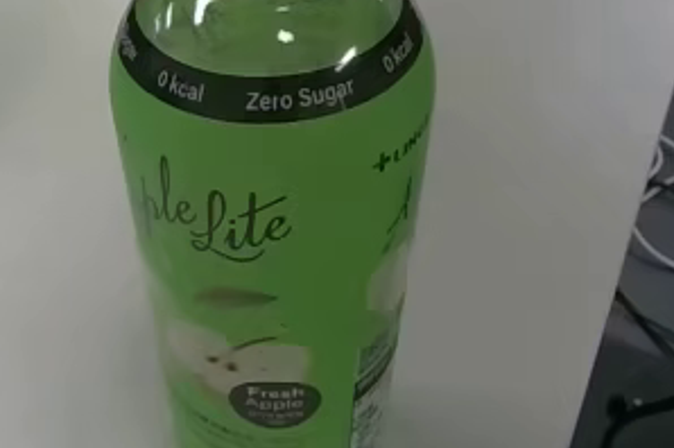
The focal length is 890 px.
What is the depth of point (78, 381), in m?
0.303
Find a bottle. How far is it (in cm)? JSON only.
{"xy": [274, 114], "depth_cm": 14.6}
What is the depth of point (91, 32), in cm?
43.4
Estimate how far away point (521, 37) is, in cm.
43.1
